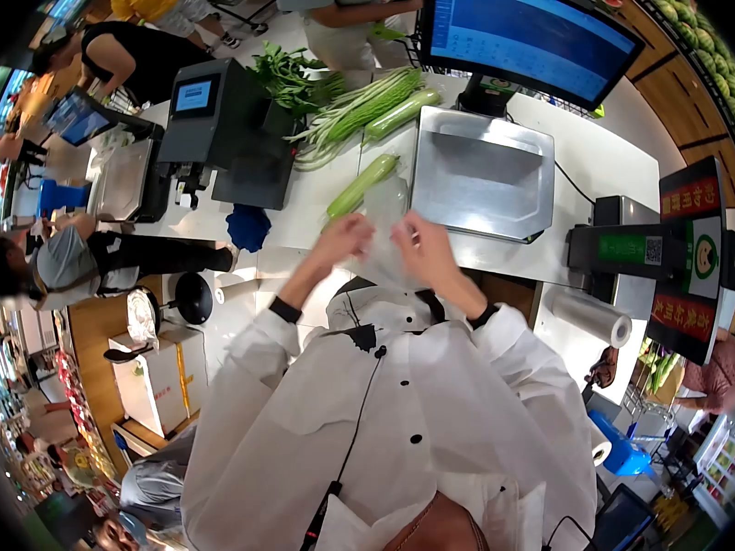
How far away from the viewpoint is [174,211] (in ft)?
2.789

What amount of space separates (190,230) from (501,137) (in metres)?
1.005

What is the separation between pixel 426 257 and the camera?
1.292ft

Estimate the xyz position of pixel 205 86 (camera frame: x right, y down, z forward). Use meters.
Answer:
(-0.311, -0.366, 0.386)

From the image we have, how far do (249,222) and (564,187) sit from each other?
977 mm

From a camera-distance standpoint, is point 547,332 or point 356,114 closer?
point 356,114

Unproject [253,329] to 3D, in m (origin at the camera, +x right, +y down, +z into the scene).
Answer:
(-0.170, 0.080, 0.391)

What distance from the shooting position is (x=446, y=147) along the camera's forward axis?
1.964 feet

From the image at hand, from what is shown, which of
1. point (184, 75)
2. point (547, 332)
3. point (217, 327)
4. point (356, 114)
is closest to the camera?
point (184, 75)

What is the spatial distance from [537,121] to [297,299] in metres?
0.874

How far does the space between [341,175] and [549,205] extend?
1.863ft

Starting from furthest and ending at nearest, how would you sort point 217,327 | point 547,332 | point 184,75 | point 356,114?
point 217,327 > point 547,332 > point 356,114 > point 184,75

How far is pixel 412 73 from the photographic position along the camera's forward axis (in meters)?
0.655

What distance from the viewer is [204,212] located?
0.840 meters

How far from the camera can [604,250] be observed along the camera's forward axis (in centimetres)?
54.5

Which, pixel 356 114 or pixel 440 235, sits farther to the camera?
pixel 356 114

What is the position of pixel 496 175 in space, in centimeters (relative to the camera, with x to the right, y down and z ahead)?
(30.7, -24.1, 59.5)

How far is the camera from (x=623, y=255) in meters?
0.457

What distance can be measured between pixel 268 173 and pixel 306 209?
154mm

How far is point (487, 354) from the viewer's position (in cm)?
39.2

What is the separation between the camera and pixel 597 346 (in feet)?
2.435

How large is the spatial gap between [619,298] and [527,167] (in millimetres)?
467

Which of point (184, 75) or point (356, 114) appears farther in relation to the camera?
point (356, 114)
